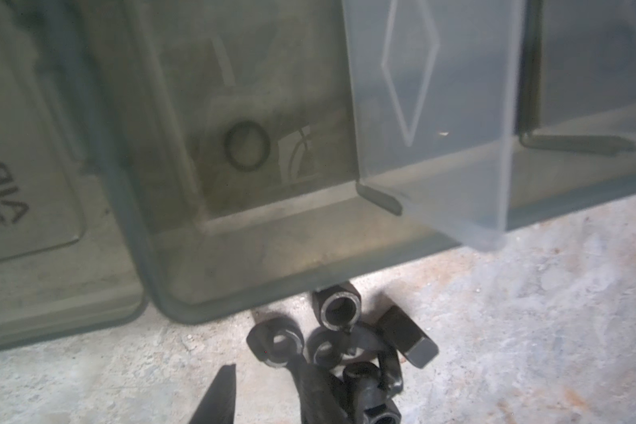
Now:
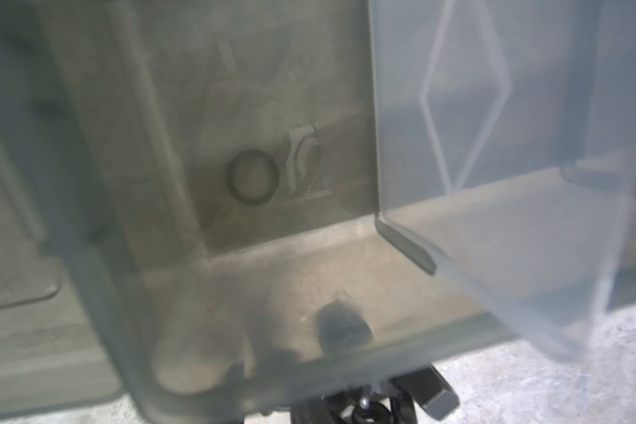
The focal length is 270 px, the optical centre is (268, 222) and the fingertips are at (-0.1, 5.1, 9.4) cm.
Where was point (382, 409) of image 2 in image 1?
[371, 365]
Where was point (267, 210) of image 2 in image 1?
[260, 176]
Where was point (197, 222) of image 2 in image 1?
[200, 188]
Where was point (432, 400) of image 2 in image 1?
[413, 347]
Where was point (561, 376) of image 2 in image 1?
[537, 338]
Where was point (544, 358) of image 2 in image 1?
[520, 319]
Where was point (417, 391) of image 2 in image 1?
[400, 342]
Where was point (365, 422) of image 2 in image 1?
[354, 376]
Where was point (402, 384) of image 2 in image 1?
[387, 339]
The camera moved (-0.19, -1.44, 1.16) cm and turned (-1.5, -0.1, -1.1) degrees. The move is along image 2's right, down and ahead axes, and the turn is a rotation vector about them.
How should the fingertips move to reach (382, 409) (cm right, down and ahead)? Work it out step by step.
Same point in image 1: (371, 365)
Lens distortion: small
With the camera's turn undone = (371, 365) rotated by (1.5, 0.1, 1.1) degrees = (367, 358)
Disparity in y = 358 - 409 = -51 px
Pixels from centre = 358 - 222 = 136 px
Depth = (focal length · move down - pixels from centre · move ahead) / disparity = (270 · (-1.44) - 136 · 1.16) / (-51) = (-388.8 - 157.76) / (-51) = -546.56 / (-51) = 10.7 cm
Right of the camera ≈ 4.6 cm
Down from the camera ≈ 6.9 cm
From the fingertips = (right, down, depth) - fingertips = (4.6, 6.9, 10.7) - (-0.1, 5.1, 9.4) = (4.7, 1.8, 1.3) cm
Between the fingers? no
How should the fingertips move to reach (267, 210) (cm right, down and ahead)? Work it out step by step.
Same point in image 1: (260, 176)
Lens distortion: small
With the camera's turn undone = (260, 176) rotated by (1.5, 0.1, 1.1) degrees = (261, 169)
Disparity in y = 169 - 210 = -41 px
Pixels from centre = 169 - 222 = -53 px
Depth = (focal length · move down - pixels from centre · move ahead) / disparity = (270 · (-1.44) - (-53) · 1.16) / (-41) = (-388.8 - (-61.48)) / (-41) = -327.32 / (-41) = 8.0 cm
Right of the camera = (x - centre x) · depth / focal length = (267 - 268) · 8.0 / 270 = 0.0 cm
Down from the camera = (y - centre y) · depth / focal length = (210 - 222) · 8.0 / 270 = -0.4 cm
From the fingertips = (right, down, depth) - fingertips = (0.0, -0.4, 8.0) - (-0.1, 5.1, 9.4) = (0.1, -5.5, -1.4) cm
Between the fingers? no
